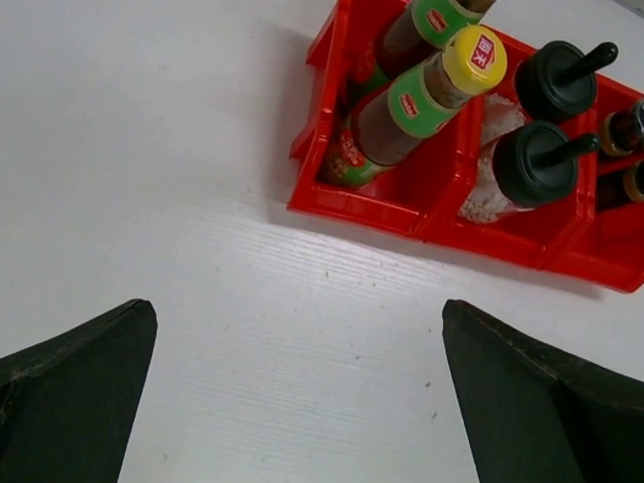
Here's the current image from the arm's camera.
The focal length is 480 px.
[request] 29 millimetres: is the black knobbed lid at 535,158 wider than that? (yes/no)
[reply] yes
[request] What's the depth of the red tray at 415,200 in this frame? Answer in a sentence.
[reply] The red tray at 415,200 sits about 398 millimetres away.
